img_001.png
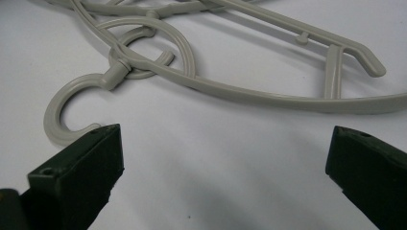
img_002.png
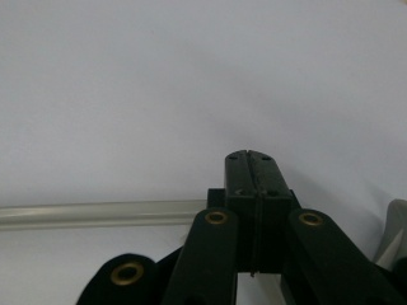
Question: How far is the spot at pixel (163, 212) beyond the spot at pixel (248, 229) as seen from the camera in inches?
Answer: 2.1 inches.

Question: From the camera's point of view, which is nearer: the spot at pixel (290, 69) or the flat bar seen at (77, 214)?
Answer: The flat bar seen at (77, 214).

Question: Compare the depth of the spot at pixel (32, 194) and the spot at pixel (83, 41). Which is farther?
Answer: The spot at pixel (83, 41).

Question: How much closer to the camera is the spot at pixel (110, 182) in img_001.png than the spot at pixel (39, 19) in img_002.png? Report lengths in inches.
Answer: 4.8 inches.

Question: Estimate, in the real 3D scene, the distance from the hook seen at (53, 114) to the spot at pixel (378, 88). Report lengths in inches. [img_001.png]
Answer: 10.1 inches.

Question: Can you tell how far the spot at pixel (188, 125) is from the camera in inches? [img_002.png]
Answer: 6.2 inches.

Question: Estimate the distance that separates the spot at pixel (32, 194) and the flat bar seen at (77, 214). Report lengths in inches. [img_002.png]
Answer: 1.2 inches.

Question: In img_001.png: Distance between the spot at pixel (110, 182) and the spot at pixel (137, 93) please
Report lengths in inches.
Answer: 4.4 inches.

